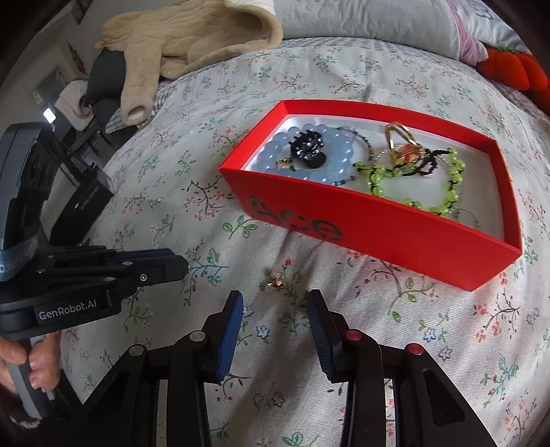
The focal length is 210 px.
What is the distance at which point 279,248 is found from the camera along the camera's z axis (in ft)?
0.504

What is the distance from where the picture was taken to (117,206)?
0.241 metres

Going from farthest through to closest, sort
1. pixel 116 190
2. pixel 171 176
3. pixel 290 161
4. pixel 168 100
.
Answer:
pixel 168 100 > pixel 116 190 > pixel 171 176 > pixel 290 161

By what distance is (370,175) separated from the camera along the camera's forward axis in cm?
10.6

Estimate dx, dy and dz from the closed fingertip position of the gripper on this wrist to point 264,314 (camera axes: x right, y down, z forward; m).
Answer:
(-0.009, 0.011, 0.005)

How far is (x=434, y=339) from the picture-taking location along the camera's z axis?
0.296 ft

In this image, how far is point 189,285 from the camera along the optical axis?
0.155 metres

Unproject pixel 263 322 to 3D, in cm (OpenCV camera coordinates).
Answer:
(-0.8, 5.2, 13.2)

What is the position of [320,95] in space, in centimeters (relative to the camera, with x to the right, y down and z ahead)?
(6.9, -23.1, 27.0)

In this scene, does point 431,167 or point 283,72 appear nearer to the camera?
point 431,167

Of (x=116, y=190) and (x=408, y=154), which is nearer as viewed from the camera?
(x=408, y=154)

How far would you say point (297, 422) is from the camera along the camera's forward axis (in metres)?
0.086

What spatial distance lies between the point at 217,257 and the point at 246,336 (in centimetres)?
6.4

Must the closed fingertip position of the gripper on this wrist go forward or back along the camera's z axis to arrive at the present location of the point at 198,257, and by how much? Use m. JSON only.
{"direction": "forward", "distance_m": 0.037}

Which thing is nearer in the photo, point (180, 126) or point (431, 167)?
point (431, 167)

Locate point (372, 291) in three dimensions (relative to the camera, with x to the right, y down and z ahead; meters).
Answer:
(0.057, 0.029, 0.114)

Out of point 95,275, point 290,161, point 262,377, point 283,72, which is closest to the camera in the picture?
point 95,275

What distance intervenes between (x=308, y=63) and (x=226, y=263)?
38.2 centimetres

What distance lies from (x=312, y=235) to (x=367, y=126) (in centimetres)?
9.3

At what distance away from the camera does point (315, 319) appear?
0.314 feet

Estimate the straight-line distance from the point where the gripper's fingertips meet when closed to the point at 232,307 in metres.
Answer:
0.037

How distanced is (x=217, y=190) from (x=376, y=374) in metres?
0.191

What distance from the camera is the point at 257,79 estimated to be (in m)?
0.338

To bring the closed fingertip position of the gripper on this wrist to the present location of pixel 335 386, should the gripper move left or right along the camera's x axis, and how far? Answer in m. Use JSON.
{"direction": "right", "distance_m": 0.032}

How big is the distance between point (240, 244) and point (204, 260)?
32 millimetres

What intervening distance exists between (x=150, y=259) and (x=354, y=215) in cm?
12.6

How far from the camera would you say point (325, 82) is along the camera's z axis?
0.900ft
